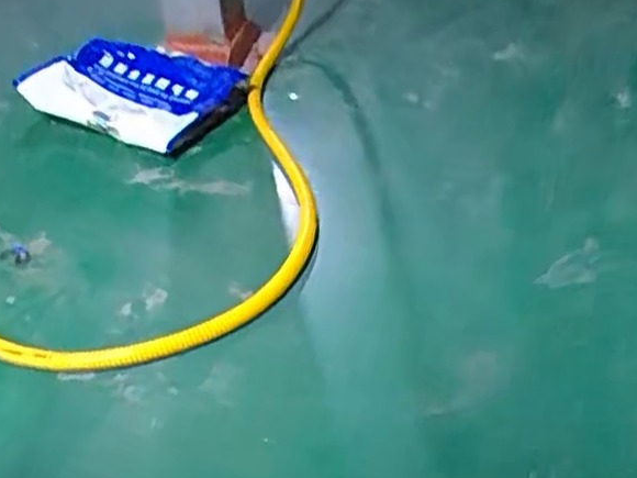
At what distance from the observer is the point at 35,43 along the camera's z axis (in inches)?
48.26

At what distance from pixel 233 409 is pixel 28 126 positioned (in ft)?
2.085

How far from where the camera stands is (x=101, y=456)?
2.077 feet

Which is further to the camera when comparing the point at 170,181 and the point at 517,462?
the point at 170,181

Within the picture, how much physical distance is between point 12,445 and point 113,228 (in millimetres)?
338

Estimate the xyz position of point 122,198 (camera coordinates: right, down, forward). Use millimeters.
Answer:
(-251, -52, 966)

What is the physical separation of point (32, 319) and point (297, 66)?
0.713 m

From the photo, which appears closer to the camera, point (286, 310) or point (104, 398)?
point (104, 398)

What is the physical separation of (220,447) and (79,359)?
0.539 feet

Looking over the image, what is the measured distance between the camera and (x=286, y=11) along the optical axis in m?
1.205

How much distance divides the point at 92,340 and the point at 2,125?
0.503 m

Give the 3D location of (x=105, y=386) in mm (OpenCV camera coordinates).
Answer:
(-194, 135, 687)

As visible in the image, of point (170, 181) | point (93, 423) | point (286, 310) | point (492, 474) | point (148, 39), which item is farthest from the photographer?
point (148, 39)

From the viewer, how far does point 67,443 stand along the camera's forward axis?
64.1 cm

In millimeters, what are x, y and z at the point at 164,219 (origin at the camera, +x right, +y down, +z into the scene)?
(-189, -24, 923)

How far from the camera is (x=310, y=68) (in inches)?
51.10

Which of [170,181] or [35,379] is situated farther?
[170,181]

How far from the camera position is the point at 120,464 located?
63.0cm

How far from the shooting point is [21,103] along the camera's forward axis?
1.111 m

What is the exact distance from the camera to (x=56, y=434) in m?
0.646

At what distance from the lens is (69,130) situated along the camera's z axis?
1.068m

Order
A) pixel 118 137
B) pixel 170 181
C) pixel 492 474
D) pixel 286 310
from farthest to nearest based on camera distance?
pixel 118 137 → pixel 170 181 → pixel 286 310 → pixel 492 474

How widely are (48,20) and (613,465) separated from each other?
1.089m
